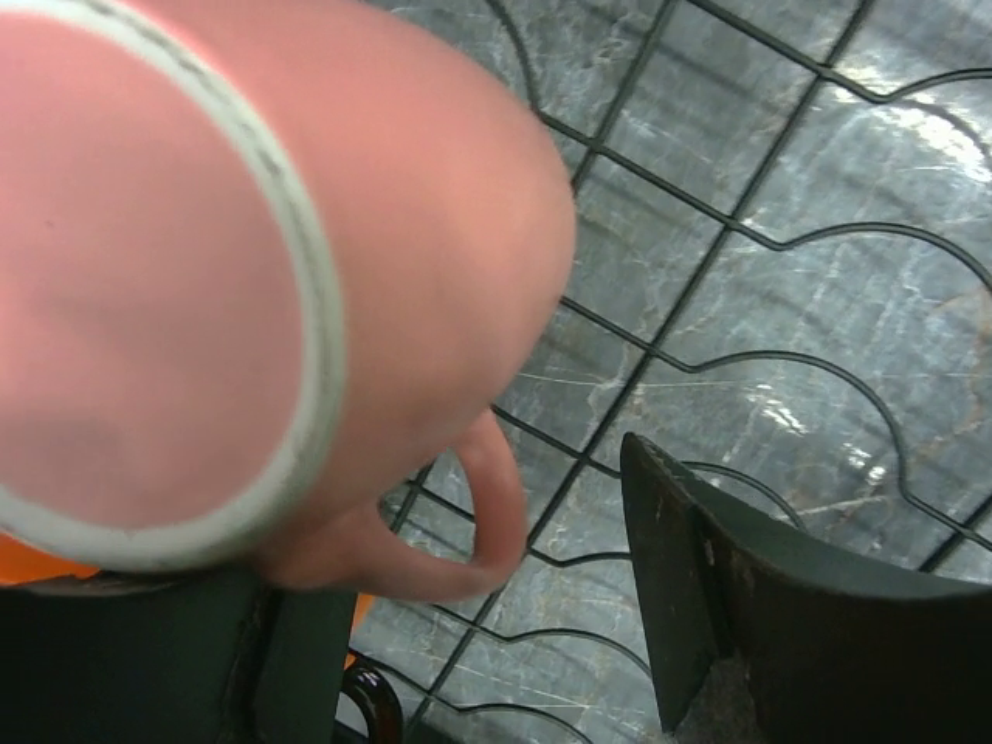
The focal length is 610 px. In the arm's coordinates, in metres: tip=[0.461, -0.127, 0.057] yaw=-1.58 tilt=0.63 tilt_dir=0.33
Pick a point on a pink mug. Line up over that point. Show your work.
Pink mug: at (287, 223)
Spot straight below the gripper: (533, 395)
Offset right in the picture ≈ 0.003 m
Offset up in the picture ≈ 0.058 m
Picture right, in the arm's axes = (cos(yaw), sin(yaw)) = (cos(-1.58), sin(-1.58)) = (-0.009, -1.000)
Picture up, in the arm's axes = (-sin(yaw), cos(yaw)) = (1.000, -0.009)
Move = offset right · picture right + offset up · picture up = 0.003 · (-0.009, -1.000) + 0.058 · (1.000, -0.009) = (0.058, -0.004) m
Goal = tip + move = (0.461, -0.127) + (0.058, -0.004) = (0.519, -0.131) m
Distance to move = √(0.058² + (-0.004)²) = 0.058 m
Already lined up (within 0.02 m)? 0.058 ≥ 0.02, so no
